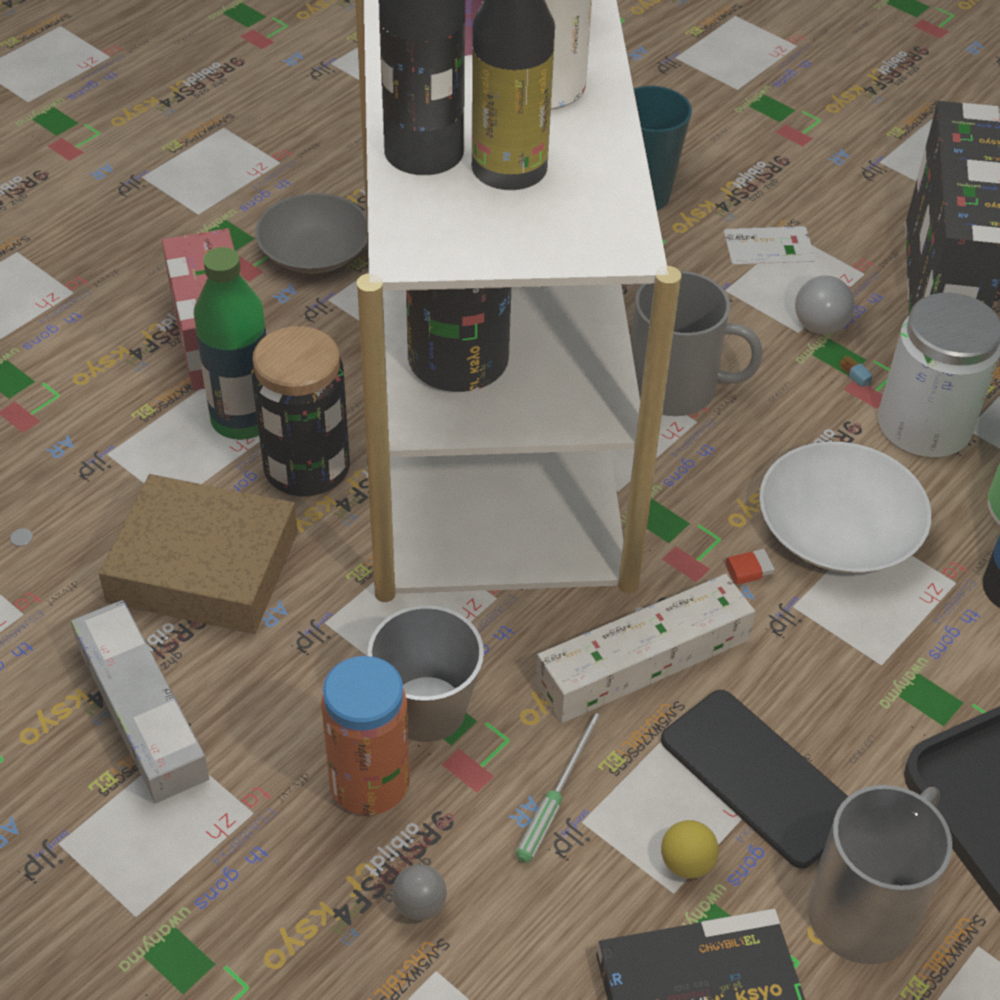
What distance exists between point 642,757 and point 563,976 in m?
0.195

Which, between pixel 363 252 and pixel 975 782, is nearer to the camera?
pixel 975 782

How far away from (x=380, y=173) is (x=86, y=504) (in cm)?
44.4

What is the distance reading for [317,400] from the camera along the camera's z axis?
4.607 feet

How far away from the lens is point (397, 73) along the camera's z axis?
1.176 metres

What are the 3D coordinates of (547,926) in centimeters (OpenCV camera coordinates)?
(3.5, 31.2, 123.3)

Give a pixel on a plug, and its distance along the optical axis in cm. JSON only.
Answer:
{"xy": [856, 371], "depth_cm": 159.6}

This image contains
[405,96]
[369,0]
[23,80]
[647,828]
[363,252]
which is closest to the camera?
[405,96]

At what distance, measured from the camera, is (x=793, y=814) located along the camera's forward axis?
1.289 m

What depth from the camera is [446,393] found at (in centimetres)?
133.3

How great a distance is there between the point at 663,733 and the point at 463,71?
1.741ft

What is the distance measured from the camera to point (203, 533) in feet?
4.640

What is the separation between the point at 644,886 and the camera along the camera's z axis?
1256 millimetres

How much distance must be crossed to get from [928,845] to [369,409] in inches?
20.07

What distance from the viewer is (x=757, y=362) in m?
1.540

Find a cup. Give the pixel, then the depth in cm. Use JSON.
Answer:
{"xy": [431, 666], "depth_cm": 136.1}

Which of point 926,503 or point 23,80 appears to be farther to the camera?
point 23,80

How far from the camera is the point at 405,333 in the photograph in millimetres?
1377

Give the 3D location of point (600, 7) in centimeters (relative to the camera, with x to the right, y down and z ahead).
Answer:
(8.2, -40.4, 138.4)
